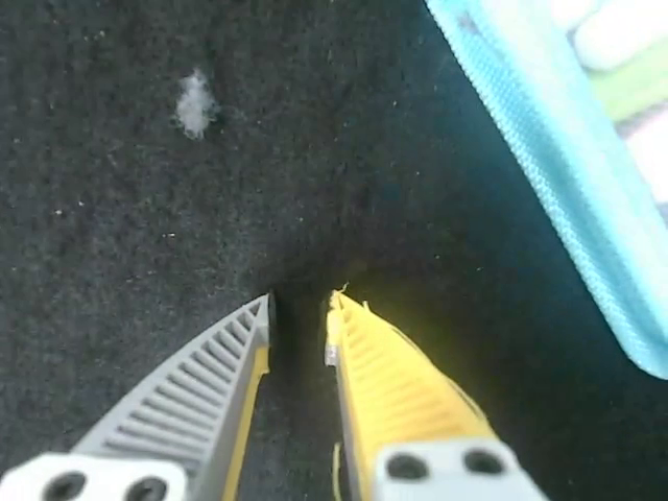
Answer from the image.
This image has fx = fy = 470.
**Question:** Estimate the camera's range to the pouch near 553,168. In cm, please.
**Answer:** 10.0

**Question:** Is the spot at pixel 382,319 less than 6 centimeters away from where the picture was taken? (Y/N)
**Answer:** N

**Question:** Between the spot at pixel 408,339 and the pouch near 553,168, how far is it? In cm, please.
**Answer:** 5.2

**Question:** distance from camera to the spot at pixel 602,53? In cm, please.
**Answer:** 9.0

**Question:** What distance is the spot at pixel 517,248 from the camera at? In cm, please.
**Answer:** 11.5

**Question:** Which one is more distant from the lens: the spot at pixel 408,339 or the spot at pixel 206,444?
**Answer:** spot at pixel 408,339

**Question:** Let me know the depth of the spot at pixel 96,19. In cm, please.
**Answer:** 10.3

